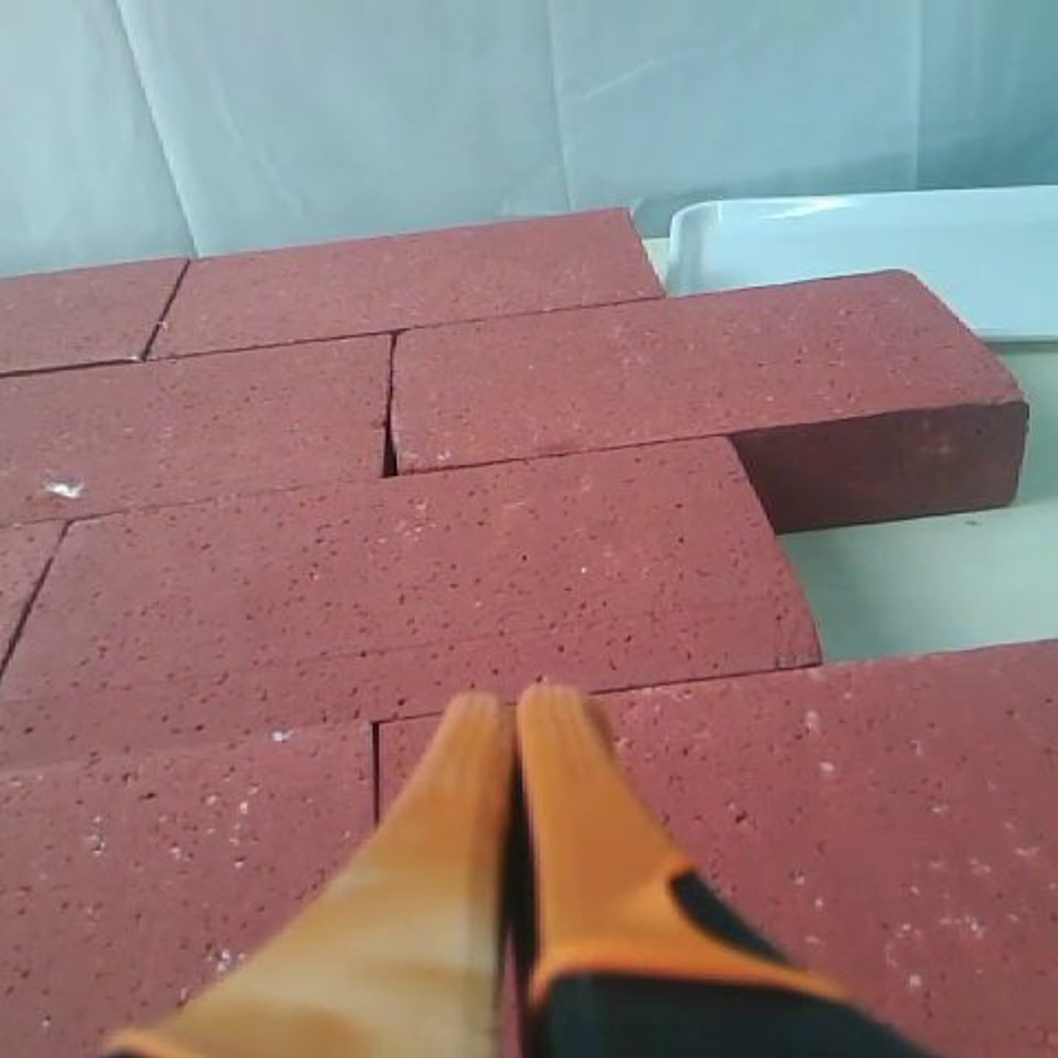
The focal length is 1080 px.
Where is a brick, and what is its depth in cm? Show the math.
Pixel: (865, 408)
Endpoints: (397, 453), (1012, 381)
Apparent size = sqrt((1012 - 397)**2 + (453 - 381)**2) = 619 px
Actual size ~ 23.0 cm
Distance from the camera = focal length * actual size / apparent size = 1080 * 23.0 / 619 = 40.1 cm
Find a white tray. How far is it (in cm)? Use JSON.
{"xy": [1026, 263], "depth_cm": 59.7}
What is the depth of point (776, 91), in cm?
66.5
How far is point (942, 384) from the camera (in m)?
0.41
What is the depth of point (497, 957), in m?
0.07
